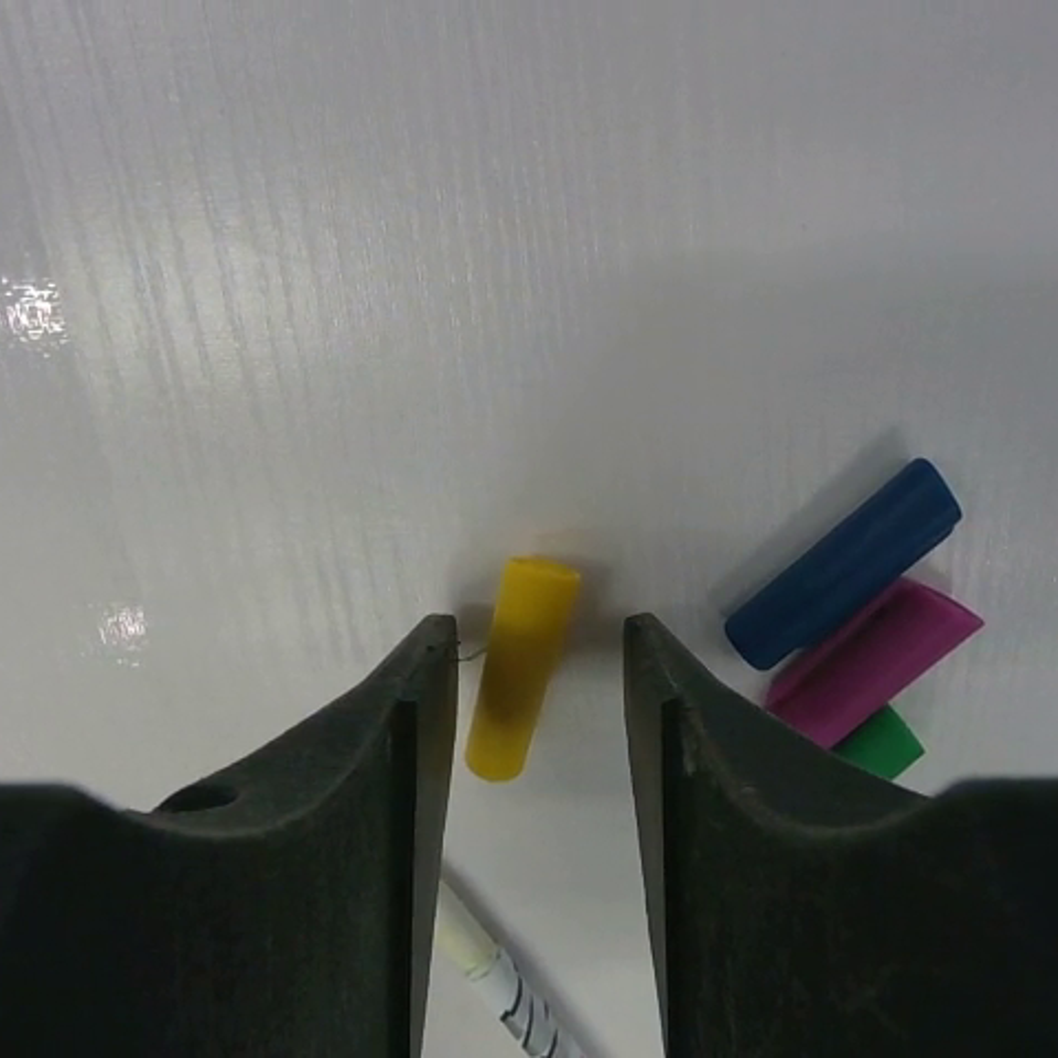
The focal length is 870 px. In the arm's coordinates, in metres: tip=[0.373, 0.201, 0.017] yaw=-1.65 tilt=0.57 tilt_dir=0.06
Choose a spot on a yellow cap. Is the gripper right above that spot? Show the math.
Yellow cap: at (538, 594)
Spot straight below the gripper: (539, 632)
Gap right in the picture ≈ 0.000 m
Gap up in the picture ≈ 0.010 m
Picture right, in the arm's axes = (cos(yaw), sin(yaw)) = (cos(-1.65), sin(-1.65)) = (-0.079, -0.997)
Picture up, in the arm's axes = (-sin(yaw), cos(yaw)) = (0.997, -0.079)
Move = gap right × picture right + gap up × picture up = 0.000 × (-0.079, -0.997) + 0.010 × (0.997, -0.079) = (0.010, -0.001) m
New position = tip + move = (0.373, 0.201) + (0.010, -0.001) = (0.383, 0.200) m
Length of the move = √(0.010² + (-0.001)²) = 0.010 m
Lined up (within 0.02 m)? 0.010 < 0.02, so yes
